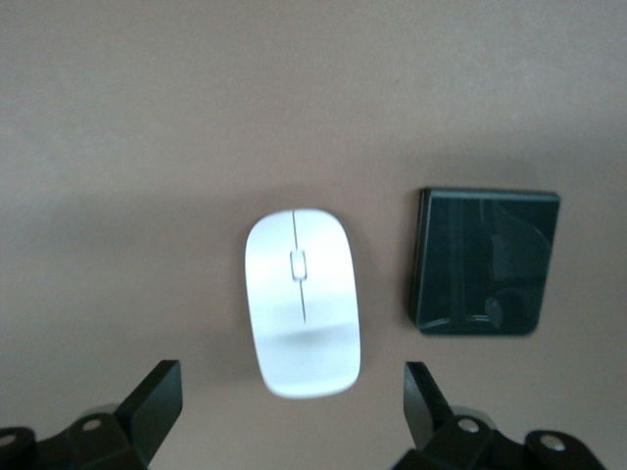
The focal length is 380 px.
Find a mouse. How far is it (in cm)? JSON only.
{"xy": [301, 291], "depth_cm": 20.0}
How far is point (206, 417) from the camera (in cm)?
23.7
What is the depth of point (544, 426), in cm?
25.0
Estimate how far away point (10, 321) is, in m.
0.22
